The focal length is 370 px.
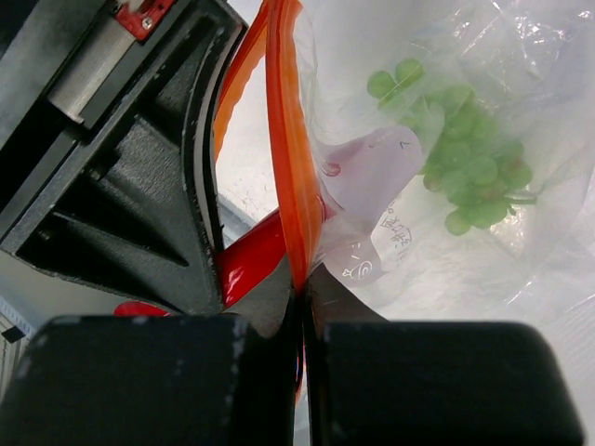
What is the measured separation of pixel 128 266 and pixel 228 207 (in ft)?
0.805

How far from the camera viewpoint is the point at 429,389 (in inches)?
1.12

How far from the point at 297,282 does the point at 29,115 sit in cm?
9.5

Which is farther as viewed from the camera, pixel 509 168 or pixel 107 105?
pixel 509 168

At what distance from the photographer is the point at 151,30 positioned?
3.95 inches

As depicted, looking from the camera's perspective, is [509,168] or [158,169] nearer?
[158,169]

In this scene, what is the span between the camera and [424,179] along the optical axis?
0.977 feet

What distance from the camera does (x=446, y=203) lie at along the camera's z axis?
0.313m

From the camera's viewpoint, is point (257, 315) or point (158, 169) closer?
point (257, 315)

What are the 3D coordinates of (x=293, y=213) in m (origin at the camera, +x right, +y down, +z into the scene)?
(-0.003, -0.002, 0.116)

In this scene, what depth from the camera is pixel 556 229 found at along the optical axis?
286 millimetres

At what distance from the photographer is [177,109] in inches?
4.45

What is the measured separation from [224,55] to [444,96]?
8.89 inches

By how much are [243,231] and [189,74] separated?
27.9 cm

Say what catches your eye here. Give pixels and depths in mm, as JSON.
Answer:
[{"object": "grapes", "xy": [465, 167], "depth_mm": 290}, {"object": "zip-top bag", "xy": [437, 279], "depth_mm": 331}]

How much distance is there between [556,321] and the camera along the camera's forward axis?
29.9 cm

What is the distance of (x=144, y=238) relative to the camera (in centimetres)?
13.2

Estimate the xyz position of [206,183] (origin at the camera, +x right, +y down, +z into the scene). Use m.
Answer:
(-0.035, -0.013, 0.131)
